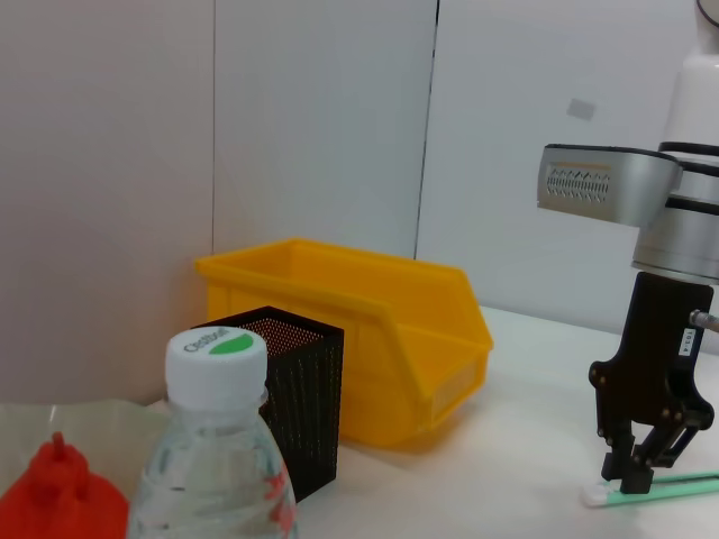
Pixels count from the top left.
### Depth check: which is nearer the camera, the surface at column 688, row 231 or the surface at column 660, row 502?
surface at column 688, row 231

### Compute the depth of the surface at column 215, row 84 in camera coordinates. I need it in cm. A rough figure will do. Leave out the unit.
59

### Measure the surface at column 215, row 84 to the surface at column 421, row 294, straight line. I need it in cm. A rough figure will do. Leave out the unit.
26

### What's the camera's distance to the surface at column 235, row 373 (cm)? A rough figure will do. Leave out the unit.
21

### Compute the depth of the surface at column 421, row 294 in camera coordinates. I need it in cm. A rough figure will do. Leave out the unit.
61

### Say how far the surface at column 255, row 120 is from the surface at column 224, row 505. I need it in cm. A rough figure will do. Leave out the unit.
48

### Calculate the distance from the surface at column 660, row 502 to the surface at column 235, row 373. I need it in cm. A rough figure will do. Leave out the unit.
39

